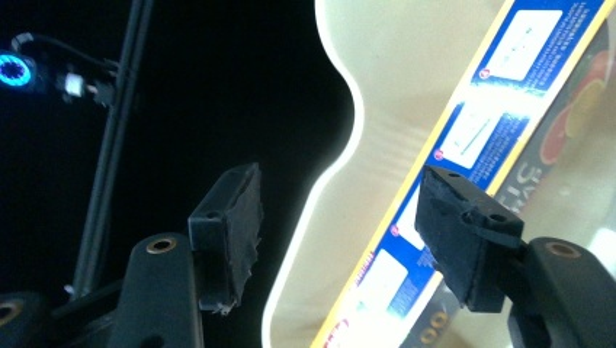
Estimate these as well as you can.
**Question:** Estimate the depth separation of the spot at (48, 242) relative to the spot at (477, 109).
**Answer:** 0.583 meters

**Question:** Can you tell how far the spot at (21, 61) is from the camera?
**Answer:** 0.662 meters

**Question:** Less than 0.43 meters between the lens and the spot at (188, 131)? Write 1 for yes and 0 for no.
**Answer:** 0

**Question:** the spot at (512, 126) further from lens than the spot at (249, 54)
Write 1 for yes and 0 for no.
**Answer:** 0

